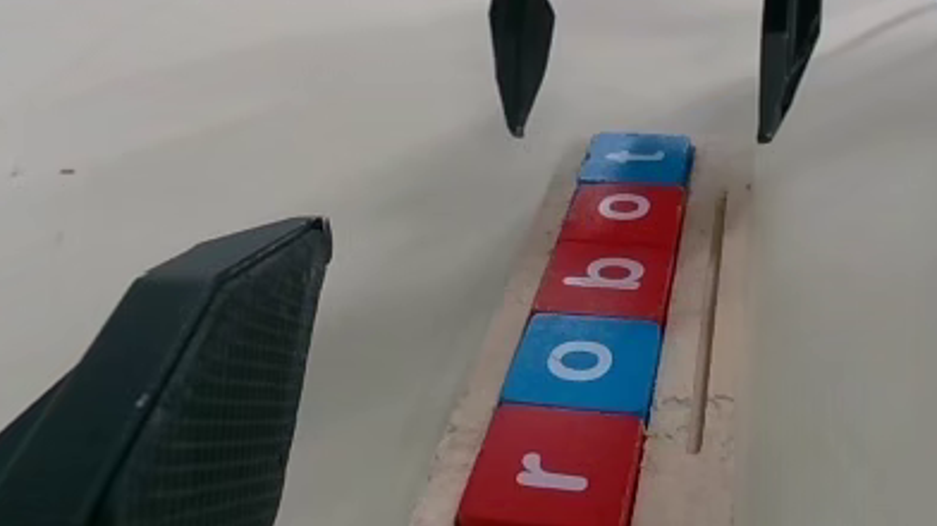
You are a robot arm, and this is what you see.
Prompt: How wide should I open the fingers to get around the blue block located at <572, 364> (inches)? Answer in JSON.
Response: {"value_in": 1.2}

